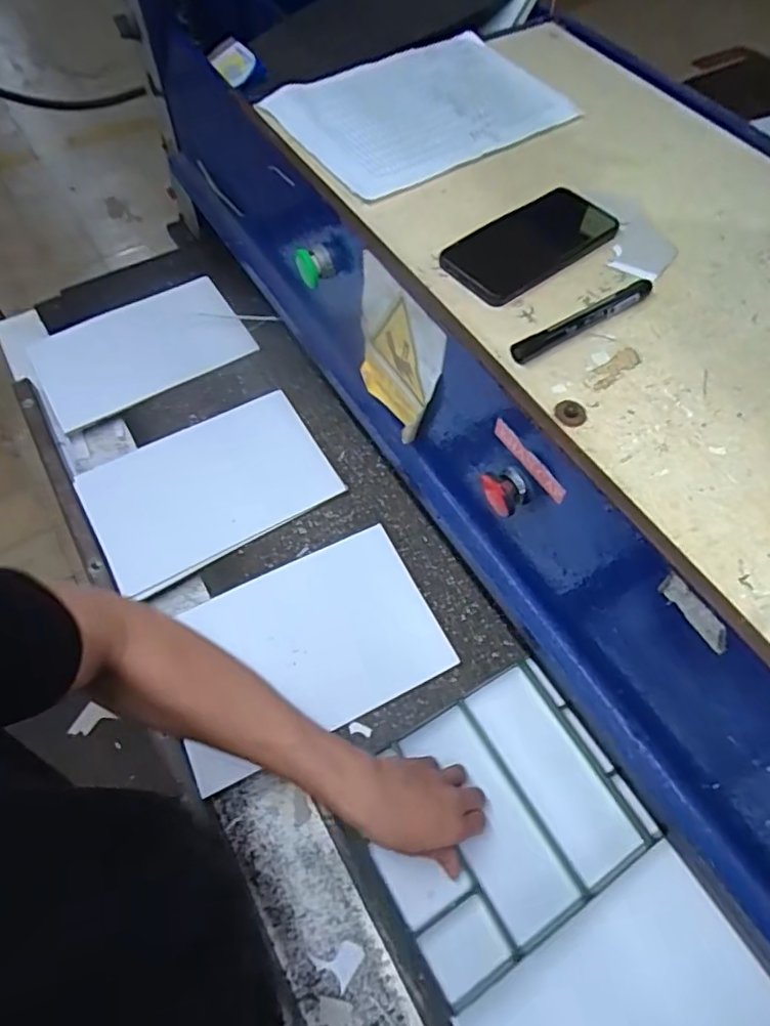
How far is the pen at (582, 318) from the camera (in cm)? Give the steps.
Edges: (512, 357), (652, 284)
True size across the line of sight: about 12.7 cm
Size in the image = sqrt((652 - 512)^2 + (357 - 284)^2) = 158 px
Focal length: about 600 px
Depth = focal length * true size / size in the image = 600 * 12.7 / 158 = 48.2 cm
